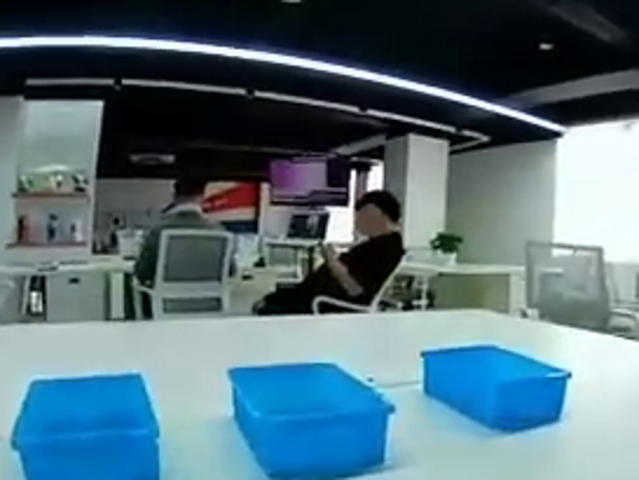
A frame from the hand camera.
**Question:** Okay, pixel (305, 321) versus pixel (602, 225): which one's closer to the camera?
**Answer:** Pixel (305, 321), by the look of it.

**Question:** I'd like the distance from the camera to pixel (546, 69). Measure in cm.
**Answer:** 382 cm, roughly.

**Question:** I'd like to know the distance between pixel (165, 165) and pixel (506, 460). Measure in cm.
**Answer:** Best guess: 512 cm.

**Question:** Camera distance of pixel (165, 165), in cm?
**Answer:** Looks like 506 cm.

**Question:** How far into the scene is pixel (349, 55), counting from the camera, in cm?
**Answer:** The depth is 402 cm.

